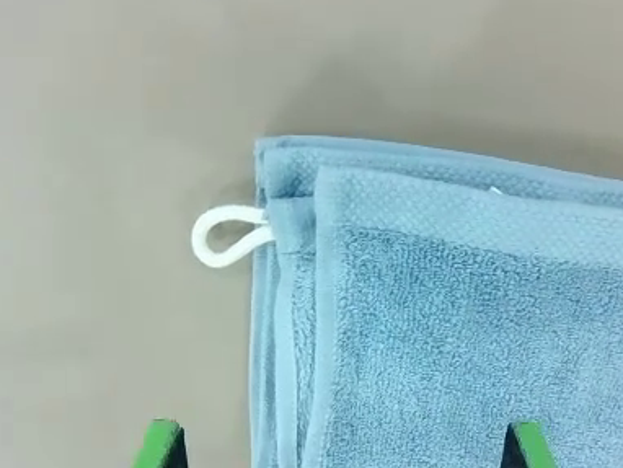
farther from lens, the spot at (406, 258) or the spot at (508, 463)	the spot at (406, 258)
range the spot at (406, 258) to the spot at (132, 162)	10.5 cm
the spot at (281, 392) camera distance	21.1 cm
